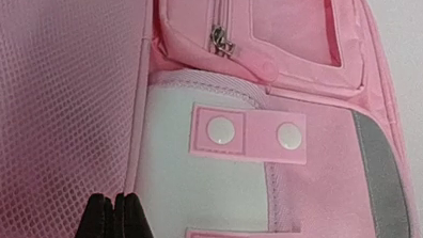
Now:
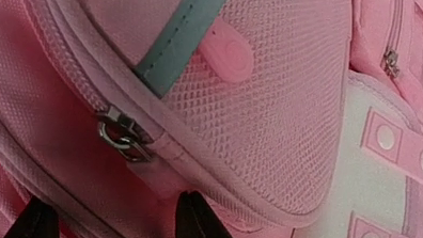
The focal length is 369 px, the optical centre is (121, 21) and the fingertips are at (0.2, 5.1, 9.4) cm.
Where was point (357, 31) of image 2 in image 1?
[163, 26]
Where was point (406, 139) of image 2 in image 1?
[252, 122]
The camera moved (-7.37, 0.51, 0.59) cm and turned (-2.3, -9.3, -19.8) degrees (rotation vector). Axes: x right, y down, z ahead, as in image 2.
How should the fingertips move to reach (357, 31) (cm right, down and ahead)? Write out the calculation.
Match in image 1: (163, 26)
Lens distortion: too large to triangulate
Estimated depth ≈ 18.7 cm
Right of the camera ≈ 13.9 cm
Down from the camera ≈ 0.6 cm
From the fingertips = (right, down, depth) - fingertips = (13.9, 0.6, 18.7) - (0.2, 5.1, 9.4) = (13.7, -4.5, 9.3) cm
Between the fingers? no
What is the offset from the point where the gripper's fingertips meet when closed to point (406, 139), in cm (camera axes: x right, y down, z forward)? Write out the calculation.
Match in image 1: (252, 122)
Lens distortion: too large to triangulate
Estimated depth ≈ 15.1 cm
Right of the camera ≈ 15.4 cm
Down from the camera ≈ 6.4 cm
From the fingertips = (right, down, depth) - fingertips = (15.4, 6.4, 15.1) - (0.2, 5.1, 9.4) = (15.2, 1.3, 5.7) cm
Between the fingers? no
